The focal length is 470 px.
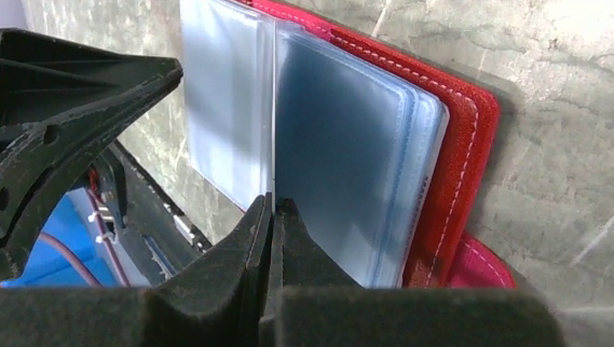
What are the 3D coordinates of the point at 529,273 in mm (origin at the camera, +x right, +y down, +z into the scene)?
(56, 25, 120)

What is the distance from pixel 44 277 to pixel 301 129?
1.755 ft

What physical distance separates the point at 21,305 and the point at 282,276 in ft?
0.182

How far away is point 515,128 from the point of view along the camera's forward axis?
111 mm

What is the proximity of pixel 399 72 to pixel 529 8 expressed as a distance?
38 mm

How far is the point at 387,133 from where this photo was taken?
5.18 inches

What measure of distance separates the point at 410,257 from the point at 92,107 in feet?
0.460

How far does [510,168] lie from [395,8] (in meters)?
0.052

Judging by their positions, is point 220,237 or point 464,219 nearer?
point 464,219

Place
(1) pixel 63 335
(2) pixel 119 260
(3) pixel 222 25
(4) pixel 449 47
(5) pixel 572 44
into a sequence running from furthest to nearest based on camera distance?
(2) pixel 119 260, (3) pixel 222 25, (4) pixel 449 47, (5) pixel 572 44, (1) pixel 63 335

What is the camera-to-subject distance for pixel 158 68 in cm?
22.4

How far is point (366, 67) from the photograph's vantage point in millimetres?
134

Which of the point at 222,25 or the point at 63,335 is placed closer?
the point at 63,335

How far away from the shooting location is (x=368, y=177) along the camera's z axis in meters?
0.144

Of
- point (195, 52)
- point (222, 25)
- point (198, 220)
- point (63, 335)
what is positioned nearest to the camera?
point (63, 335)

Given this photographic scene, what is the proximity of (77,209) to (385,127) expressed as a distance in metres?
0.607

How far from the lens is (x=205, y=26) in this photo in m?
0.192

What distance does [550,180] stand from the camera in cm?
10.8

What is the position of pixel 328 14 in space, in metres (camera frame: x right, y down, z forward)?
(0.007, -0.051, 0.148)

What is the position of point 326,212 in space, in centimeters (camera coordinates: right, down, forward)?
(0.7, 1.4, 16.6)

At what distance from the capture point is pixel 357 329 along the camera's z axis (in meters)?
0.032

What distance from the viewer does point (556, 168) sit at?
0.106 m

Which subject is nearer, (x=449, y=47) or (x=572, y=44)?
(x=572, y=44)
